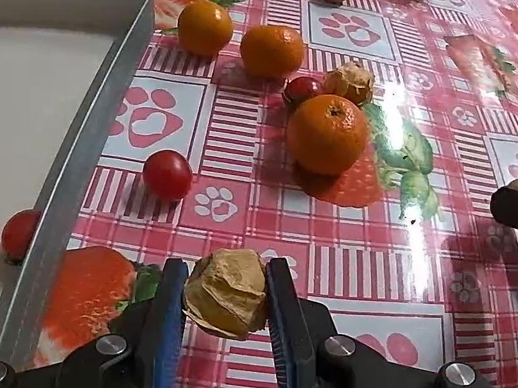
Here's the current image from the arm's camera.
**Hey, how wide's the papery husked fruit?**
Approx. 0.9 in.

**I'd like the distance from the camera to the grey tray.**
Approx. 6.4 in.

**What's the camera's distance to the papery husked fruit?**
Approx. 4.0 in.

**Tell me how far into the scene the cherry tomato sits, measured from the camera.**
Approx. 5.5 in.

